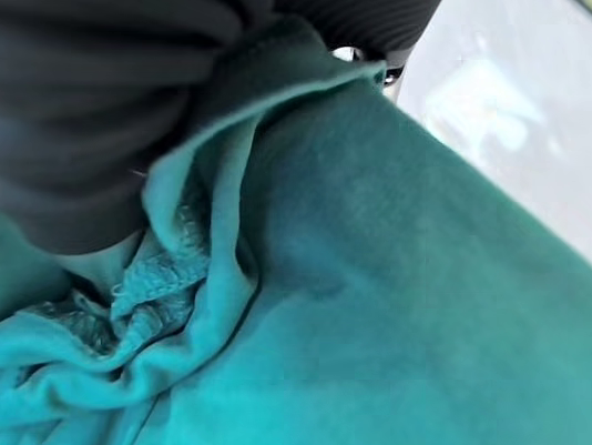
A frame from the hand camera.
[INFO] pixel [153, 153] distance to camera (cm): 8
[INFO] pixel [320, 7] distance to camera (cm): 7
[INFO] pixel [458, 223] distance to camera (cm): 9
[INFO] pixel [497, 235] distance to camera (cm): 9
[INFO] pixel [539, 255] distance to camera (cm): 9
[INFO] pixel [580, 261] distance to camera (cm): 10
